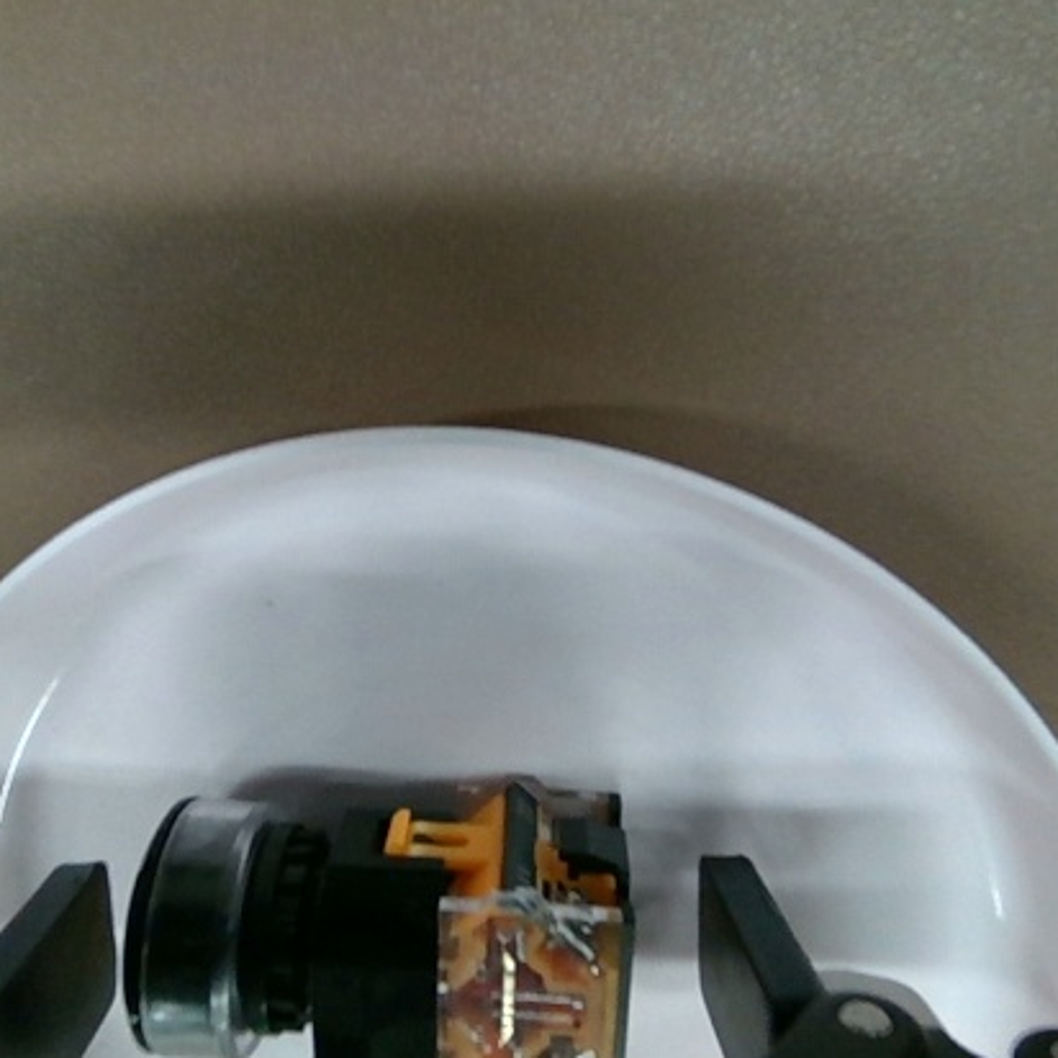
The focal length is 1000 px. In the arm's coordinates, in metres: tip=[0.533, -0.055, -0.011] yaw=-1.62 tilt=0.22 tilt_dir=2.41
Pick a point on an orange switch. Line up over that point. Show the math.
Orange switch: at (417, 959)
Where the gripper would land: (405, 876)
Gap right in the image ≈ 0.007 m
Gap up in the image ≈ 0.011 m (measured in the arm's xy plane; from this camera angle, the point appears below the landing spot)
Image right, in the arm's axes = (cos(yaw), sin(yaw)) = (cos(-1.62), sin(-1.62)) = (-0.049, -0.999)
Image up, in the arm's axes = (-sin(yaw), cos(yaw)) = (0.999, -0.049)
Move = gap right × image right + gap up × image up = 0.007 × (-0.049, -0.999) + 0.011 × (0.999, -0.049) = (0.011, -0.008) m
New position = tip + move = (0.533, -0.055) + (0.011, -0.008) = (0.544, -0.063) m
Length of the move = √(0.011² + (-0.008)²) = 0.014 m
Lined up already (within 0.02 m)? 0.014 < 0.02, so yes
